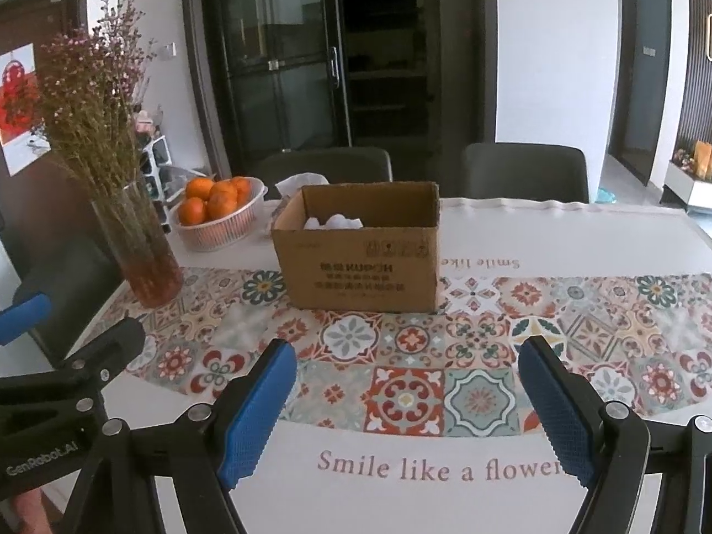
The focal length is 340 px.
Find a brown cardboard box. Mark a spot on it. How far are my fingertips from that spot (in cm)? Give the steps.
Where the fingertips would meet: pixel (408, 343), depth: about 12.9 cm
Brown cardboard box: pixel (383, 264), depth: about 46.4 cm
Ahead = object depth - fingertip depth = 46.4 - 12.9 = 33.5 cm
Right of the fingertips: about -3.1 cm
Down from the fingertips: about -1.6 cm
Distance = sqrt(ahead^2 + right^2 + down^2) = sqrt(33.5^2 + (-3.1)^2 + (-1.6)^2) = 33.7 cm
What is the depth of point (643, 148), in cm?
259.8
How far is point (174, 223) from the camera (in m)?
0.66
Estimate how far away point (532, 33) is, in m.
1.21
